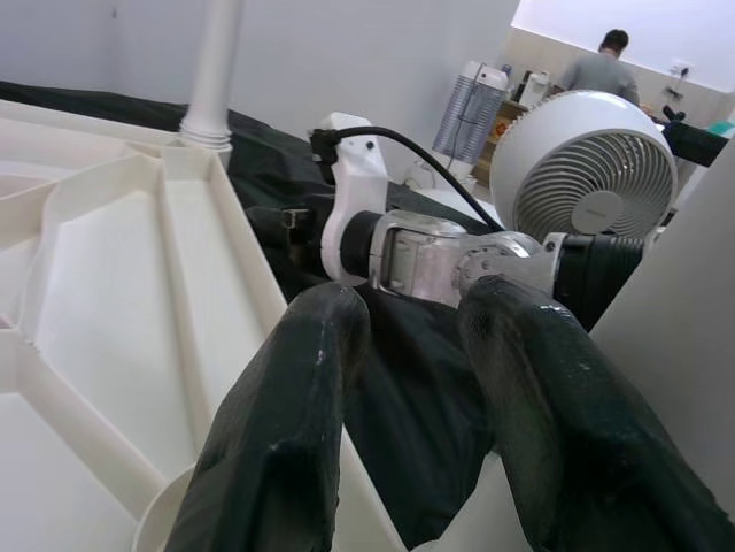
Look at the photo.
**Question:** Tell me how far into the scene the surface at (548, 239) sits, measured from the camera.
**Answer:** Roughly 28.9 cm.

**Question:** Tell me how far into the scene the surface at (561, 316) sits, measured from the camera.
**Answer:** Roughly 7.3 cm.

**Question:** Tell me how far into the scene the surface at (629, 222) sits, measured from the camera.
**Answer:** Roughly 43.5 cm.

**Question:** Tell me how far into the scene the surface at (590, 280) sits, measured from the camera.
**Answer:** Roughly 26.7 cm.

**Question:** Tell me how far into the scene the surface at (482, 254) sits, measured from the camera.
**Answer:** Roughly 29.5 cm.

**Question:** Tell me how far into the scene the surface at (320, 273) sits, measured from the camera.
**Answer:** Roughly 36.7 cm.

